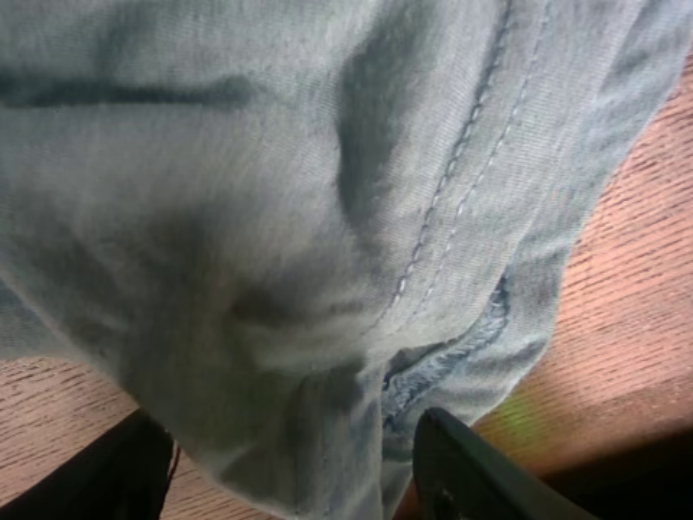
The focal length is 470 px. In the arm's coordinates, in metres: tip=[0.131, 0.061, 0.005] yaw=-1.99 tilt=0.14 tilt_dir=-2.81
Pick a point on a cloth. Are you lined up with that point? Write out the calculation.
Cloth: at (241, 200)
Spot straight below the gripper: (286, 404)
Offset right in the image ~ -0.008 m
Offset up in the image ~ 0.047 m
Image right, in the arm's axes = (cos(yaw), sin(yaw)) = (cos(-1.99), sin(-1.99)) = (-0.407, -0.913)
Image up, in the arm's axes = (-sin(yaw), cos(yaw)) = (0.913, -0.407)
Move = offset right * image right + offset up * image up = -0.008 * (-0.407, -0.913) + 0.047 * (0.913, -0.407) = (0.046, -0.012) m
New position = tip + move = (0.131, 0.061) + (0.046, -0.012) = (0.177, 0.049) m
Distance to move = sqrt(0.046**2 + (-0.012)**2) = 0.048 m
Lined up (within 0.02 m)? 0.048 >= 0.02, so no
